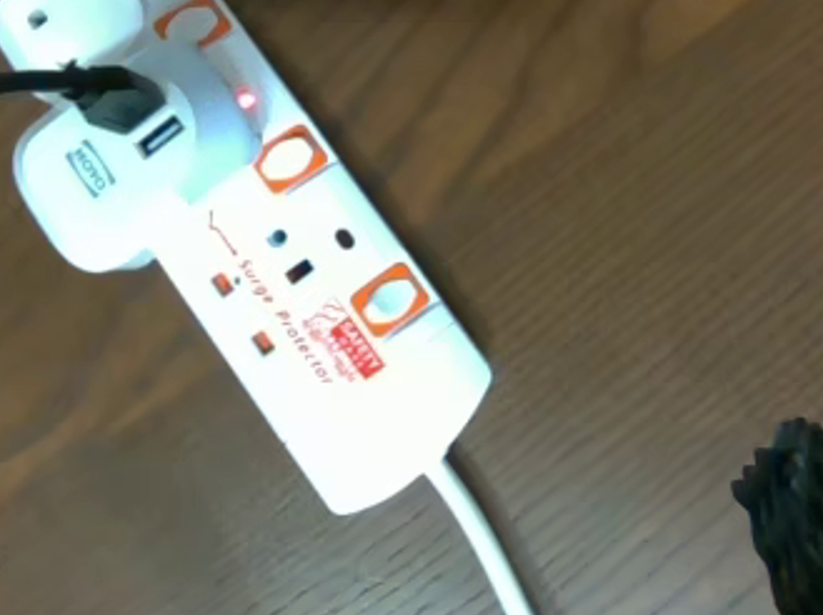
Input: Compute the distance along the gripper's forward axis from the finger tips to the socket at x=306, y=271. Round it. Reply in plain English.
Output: 6 inches.
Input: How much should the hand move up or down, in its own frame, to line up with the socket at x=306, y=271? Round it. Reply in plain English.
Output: It's 2 inches down.
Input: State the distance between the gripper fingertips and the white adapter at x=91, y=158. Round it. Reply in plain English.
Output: Distance is 6 inches.
